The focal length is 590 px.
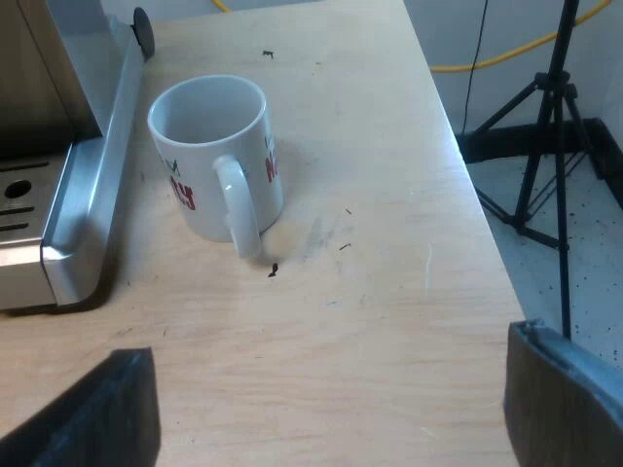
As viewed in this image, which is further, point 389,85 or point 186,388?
point 389,85

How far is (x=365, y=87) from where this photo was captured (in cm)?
57.3

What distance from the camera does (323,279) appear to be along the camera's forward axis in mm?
421

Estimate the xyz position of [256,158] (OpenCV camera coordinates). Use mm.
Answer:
(-44, -59, 409)

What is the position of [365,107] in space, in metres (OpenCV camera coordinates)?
(0.042, -0.127, 0.552)

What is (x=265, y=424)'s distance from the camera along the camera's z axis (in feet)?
1.15

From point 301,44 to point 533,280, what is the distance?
35.17 inches

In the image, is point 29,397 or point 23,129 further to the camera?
point 23,129

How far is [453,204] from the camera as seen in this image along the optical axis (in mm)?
459

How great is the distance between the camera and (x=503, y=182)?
4.926ft

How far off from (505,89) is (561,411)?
136.7cm

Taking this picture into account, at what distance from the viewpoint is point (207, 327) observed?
401 millimetres

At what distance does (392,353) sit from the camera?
1.237 feet

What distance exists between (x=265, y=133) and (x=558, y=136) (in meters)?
0.97

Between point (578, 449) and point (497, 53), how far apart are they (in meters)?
1.30

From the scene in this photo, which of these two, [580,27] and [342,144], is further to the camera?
[580,27]

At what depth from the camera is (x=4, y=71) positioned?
1.380 ft

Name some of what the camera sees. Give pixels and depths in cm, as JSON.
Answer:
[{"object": "black tripod", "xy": [545, 125], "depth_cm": 121.8}, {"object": "white mug", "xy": [208, 146], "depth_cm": 38.3}, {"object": "bare table", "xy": [389, 321], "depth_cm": 39.3}, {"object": "espresso machine", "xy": [59, 214], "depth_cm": 40.4}]
